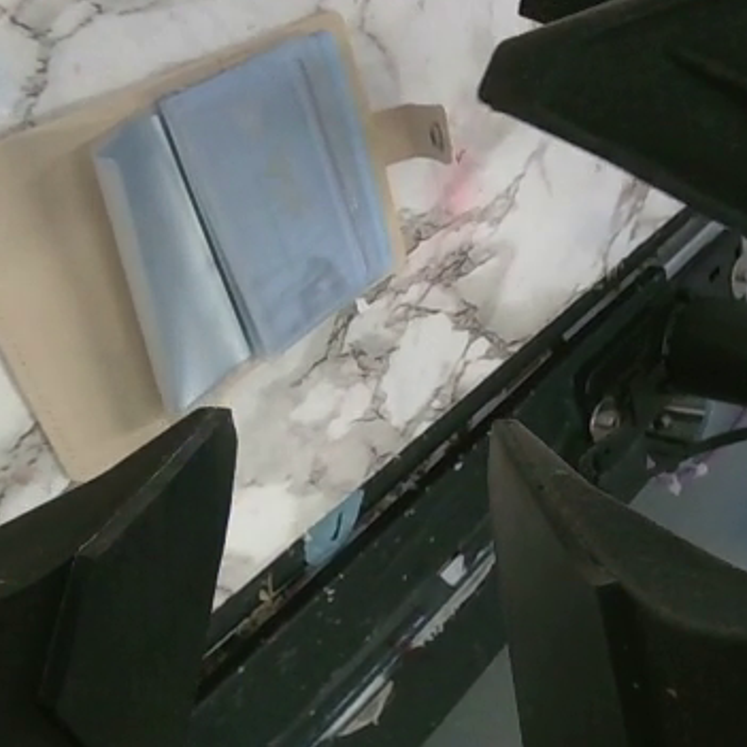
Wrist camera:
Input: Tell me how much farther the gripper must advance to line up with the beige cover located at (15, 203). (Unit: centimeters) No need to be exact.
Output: 10 cm.
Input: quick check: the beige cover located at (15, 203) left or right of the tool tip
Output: Left.
